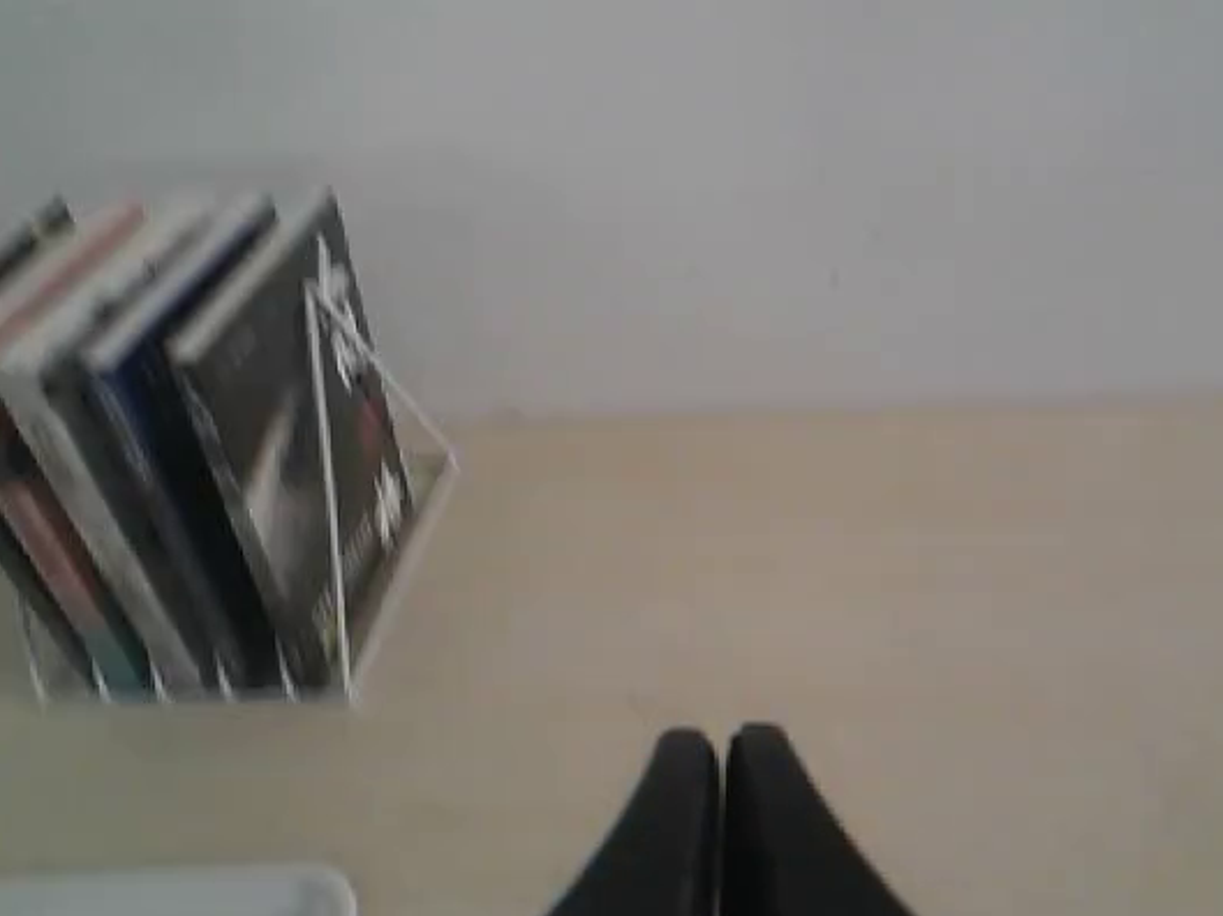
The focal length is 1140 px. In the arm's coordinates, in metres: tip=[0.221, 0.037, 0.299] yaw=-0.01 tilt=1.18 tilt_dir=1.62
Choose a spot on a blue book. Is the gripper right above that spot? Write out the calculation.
Blue book: at (162, 452)
Going straight down, the gripper lands: below the picture
Offset right in the picture ≈ -0.241 m
Offset up in the picture ≈ 0.277 m
Picture right, in the arm's axes = (cos(yaw), sin(yaw)) = (cos(-0.01), sin(-0.01)) = (1.000, -0.010)
Picture up, in the arm's axes = (-sin(yaw), cos(yaw)) = (0.010, 1.000)
Move = offset right × picture right + offset up × picture up = -0.241 × (1.000, -0.010) + 0.277 × (0.010, 1.000) = (-0.238, 0.279) m
New position = tip + move = (0.221, 0.037) + (-0.238, 0.279) = (-0.017, 0.316) m
Distance to move = √((-0.238)² + 0.279²) = 0.367 m
Lined up (within 0.02 m)? 0.367 ≥ 0.02, so no
